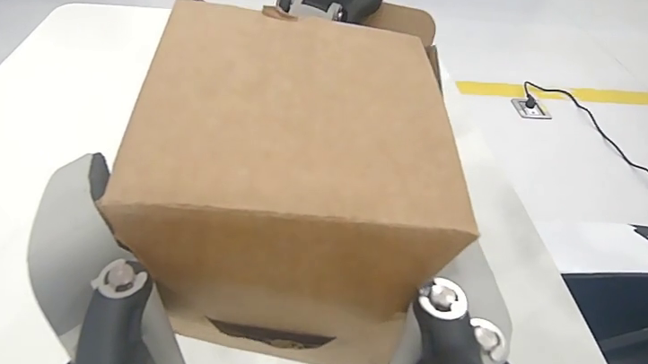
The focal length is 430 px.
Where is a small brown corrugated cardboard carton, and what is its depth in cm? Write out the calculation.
Position in the image: (290, 189)
Edge pixels: (109, 180), (466, 191)
Span in pixels = sqrt((466 - 109)^2 + (191 - 180)^2) = 357 px
True span ≈ 7.3 cm
Distance = focal length * true span / span in pixels = 430 * 7.3 / 357 = 8.8 cm
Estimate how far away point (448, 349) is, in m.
0.080
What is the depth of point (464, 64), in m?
1.864
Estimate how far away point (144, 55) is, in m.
0.574
